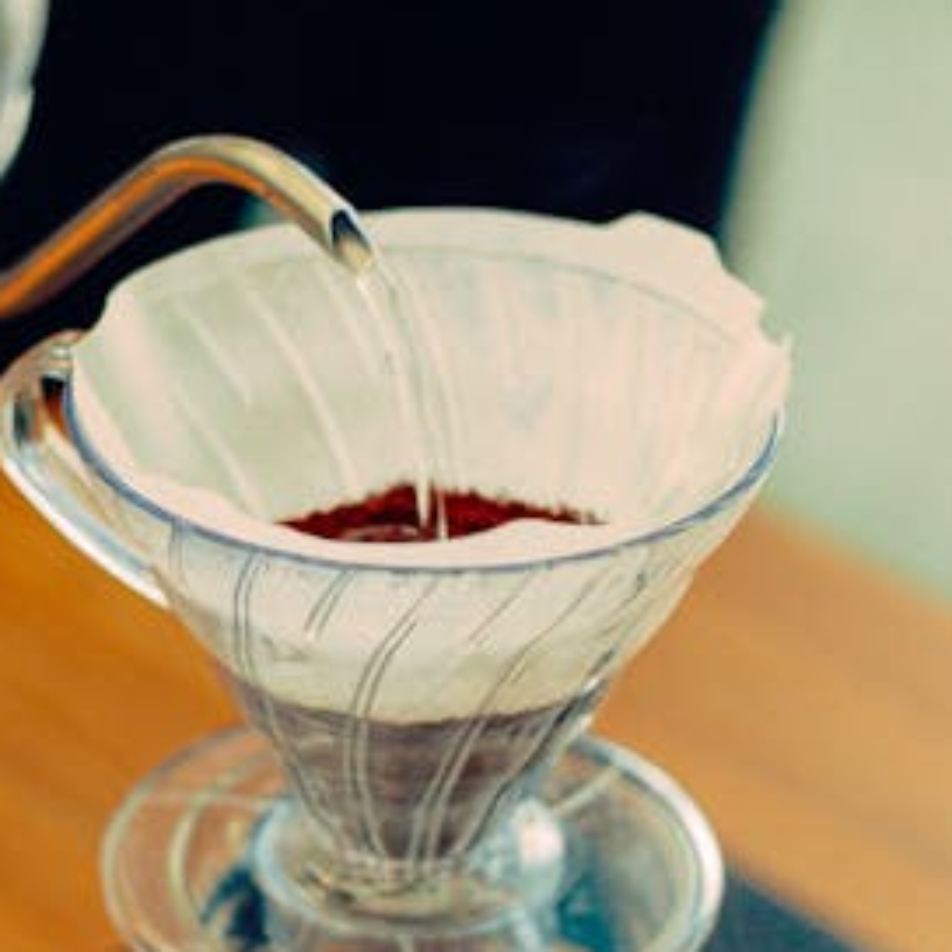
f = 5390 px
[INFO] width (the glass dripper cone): 10.6 centimeters
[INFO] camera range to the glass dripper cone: 82.9 centimeters
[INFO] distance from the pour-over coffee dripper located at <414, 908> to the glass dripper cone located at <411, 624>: 9.3 centimeters
